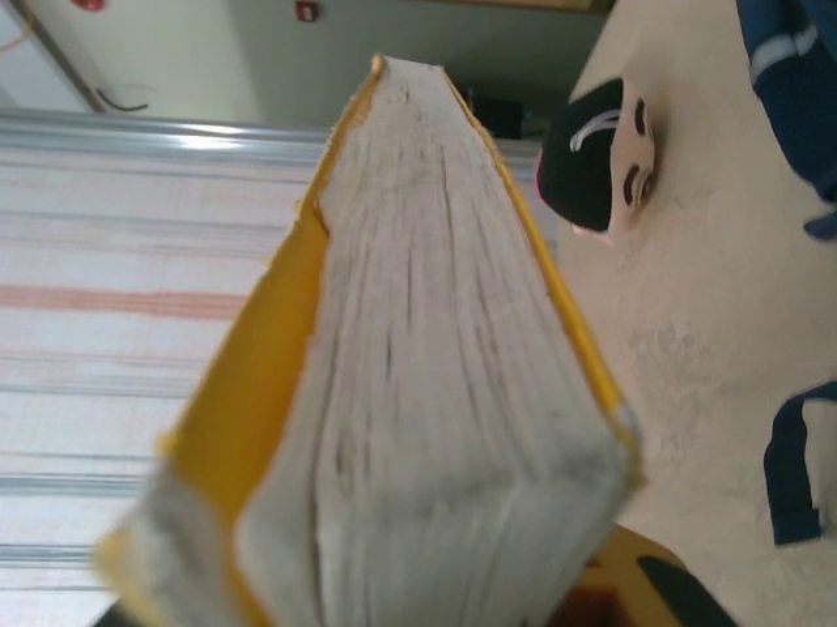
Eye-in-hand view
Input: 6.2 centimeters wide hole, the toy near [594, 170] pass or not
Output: No
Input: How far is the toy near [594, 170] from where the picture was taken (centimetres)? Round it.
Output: Close to 41 centimeters.
